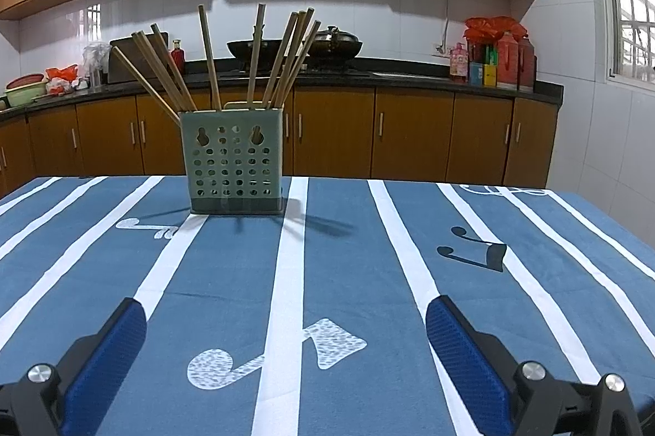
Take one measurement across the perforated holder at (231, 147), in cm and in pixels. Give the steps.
Physical size ≈ 12.8 cm
Opposite edges: (184, 159), (281, 157)
Size in pixels = √((281 − 184)² + (159 − 157)²) = 97 px
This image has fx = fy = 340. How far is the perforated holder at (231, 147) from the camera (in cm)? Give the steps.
Distance from the camera = focal length × physical size ÷ size in pixels = 340 × 12.8 ÷ 97 = 44.9 cm
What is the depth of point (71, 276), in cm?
31.5
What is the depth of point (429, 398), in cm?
19.1
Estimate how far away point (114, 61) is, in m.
1.85
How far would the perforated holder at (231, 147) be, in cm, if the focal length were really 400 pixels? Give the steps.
Distance from the camera = focal length × physical size ÷ size in pixels = 400 × 12.8 ÷ 97 = 52.8 cm
